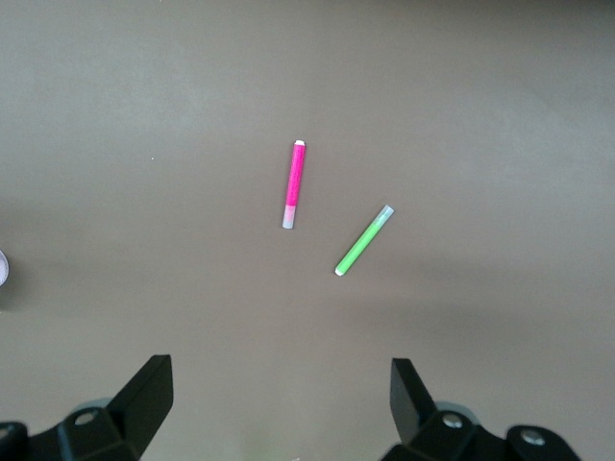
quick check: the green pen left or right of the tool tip To line up with the green pen, the gripper must shift right.
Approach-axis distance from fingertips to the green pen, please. The approach depth from the fingertips to the green pen is about 0.41m.
